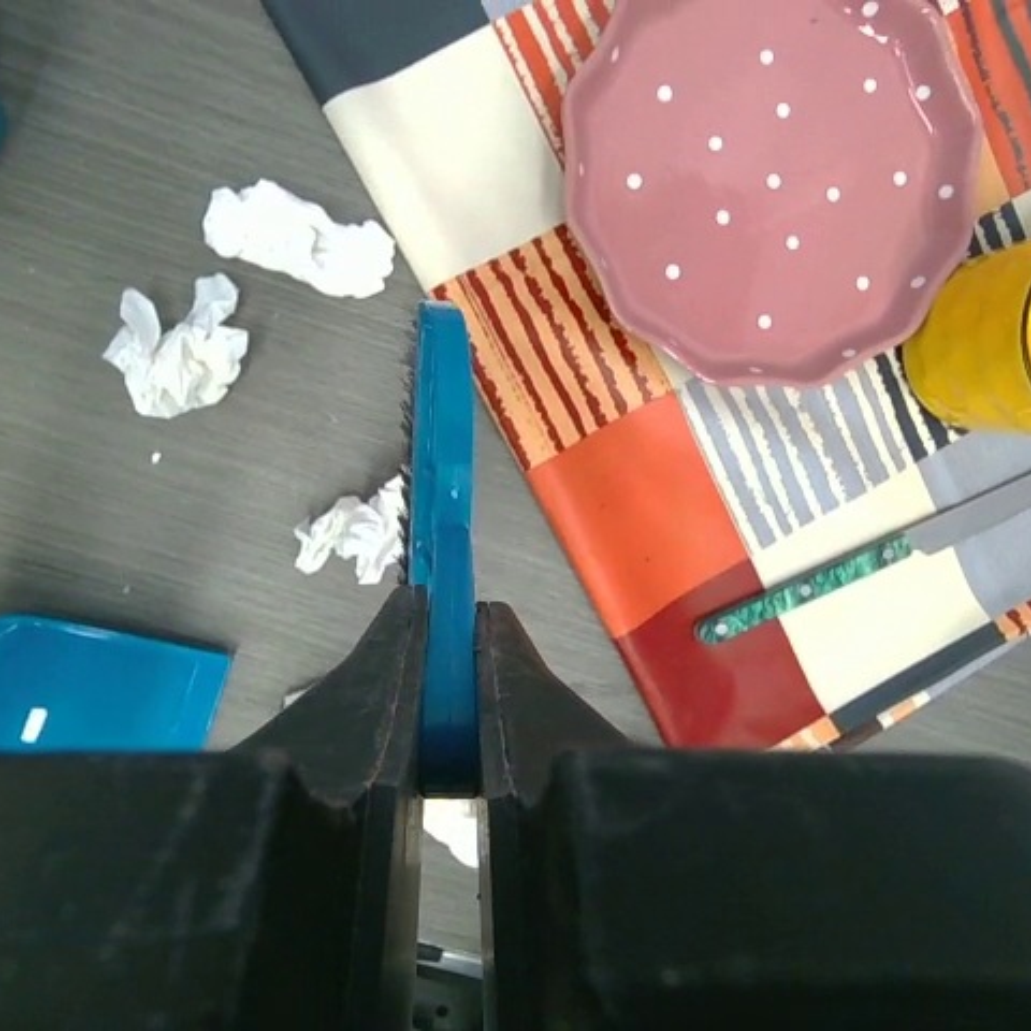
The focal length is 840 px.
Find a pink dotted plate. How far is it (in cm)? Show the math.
Position in the image: (772, 162)
Edge pixels: (568, 192), (971, 192)
Apparent size = 971 - 568 = 403 px
Real size ≈ 18.8 cm
Depth = focal length · real size / apparent size = 840 · 18.8 / 403 = 39.2 cm
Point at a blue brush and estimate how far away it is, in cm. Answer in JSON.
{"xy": [443, 387], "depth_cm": 16.2}
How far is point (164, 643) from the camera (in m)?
0.383
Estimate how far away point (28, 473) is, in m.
0.373
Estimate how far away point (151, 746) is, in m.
0.390
